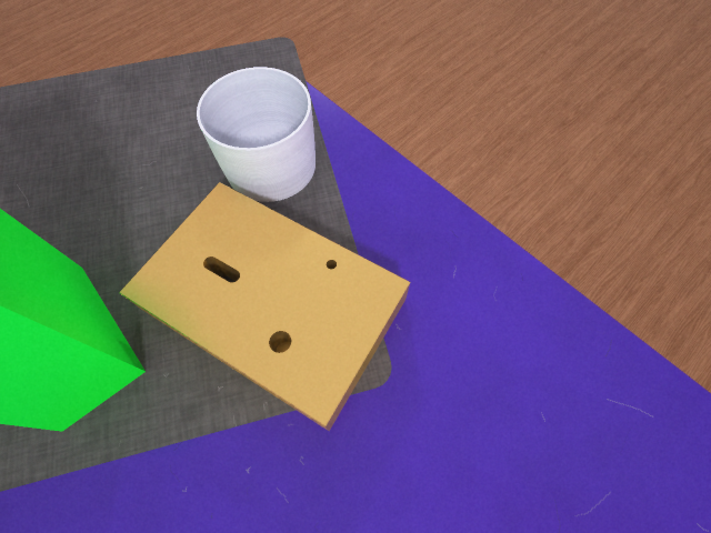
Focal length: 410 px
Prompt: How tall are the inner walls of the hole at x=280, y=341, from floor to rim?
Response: 2.1 centimetres

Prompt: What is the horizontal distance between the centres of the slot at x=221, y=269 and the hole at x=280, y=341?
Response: 5.8 centimetres

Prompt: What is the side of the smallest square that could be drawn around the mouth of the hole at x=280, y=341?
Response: 1.2 centimetres

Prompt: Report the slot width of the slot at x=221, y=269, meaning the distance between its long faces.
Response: 0.9 centimetres

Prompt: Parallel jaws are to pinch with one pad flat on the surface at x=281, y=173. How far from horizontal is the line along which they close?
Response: 2 degrees

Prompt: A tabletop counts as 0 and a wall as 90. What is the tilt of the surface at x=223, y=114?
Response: 88 degrees

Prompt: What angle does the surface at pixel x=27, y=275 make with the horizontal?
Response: 90 degrees

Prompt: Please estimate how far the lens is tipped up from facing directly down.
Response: 26 degrees

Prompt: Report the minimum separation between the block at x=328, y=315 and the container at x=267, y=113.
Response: 1.0 centimetres

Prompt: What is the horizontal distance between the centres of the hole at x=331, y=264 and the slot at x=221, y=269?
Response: 6.5 centimetres

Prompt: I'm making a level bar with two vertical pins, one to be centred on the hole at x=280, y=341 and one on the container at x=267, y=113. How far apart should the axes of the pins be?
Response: 14.8 centimetres

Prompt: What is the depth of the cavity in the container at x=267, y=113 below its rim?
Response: 4.9 centimetres

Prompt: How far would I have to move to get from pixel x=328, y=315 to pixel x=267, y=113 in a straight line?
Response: 17.3 centimetres

